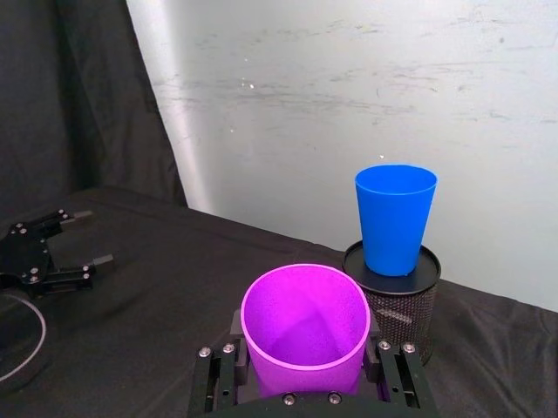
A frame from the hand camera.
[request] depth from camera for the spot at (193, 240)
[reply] I'd estimate 55.9 cm.
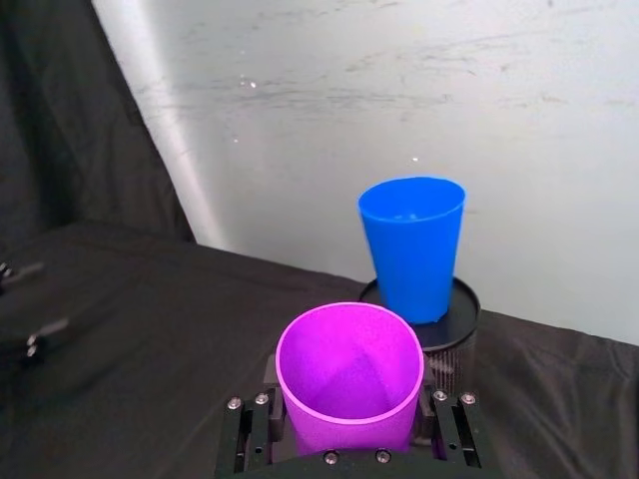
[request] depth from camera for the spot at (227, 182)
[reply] I'd estimate 95.0 cm.
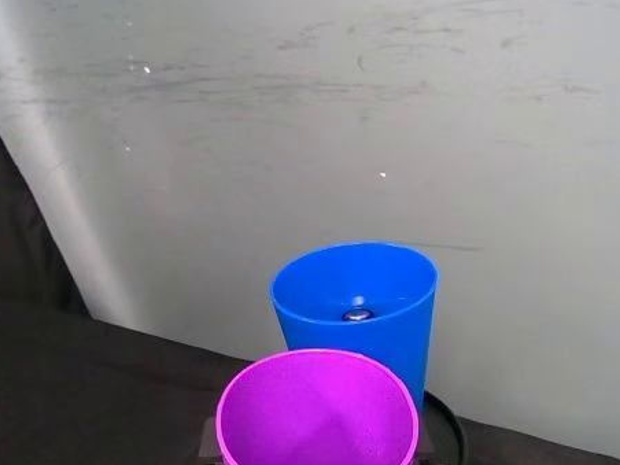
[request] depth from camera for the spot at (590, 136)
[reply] I'd estimate 52.7 cm.
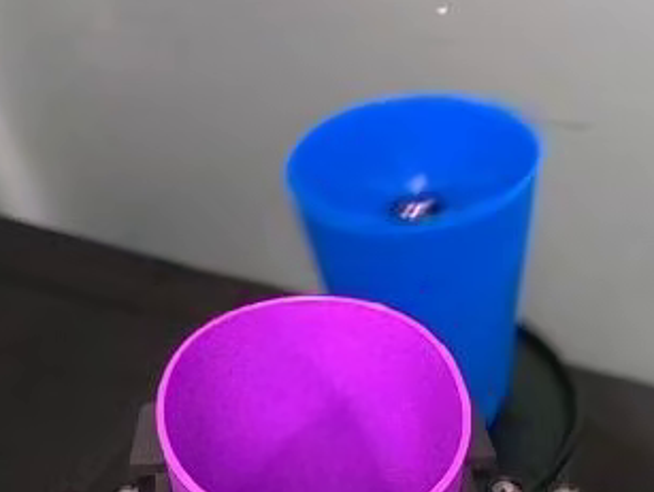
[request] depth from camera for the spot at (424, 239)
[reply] I'd estimate 19.0 cm.
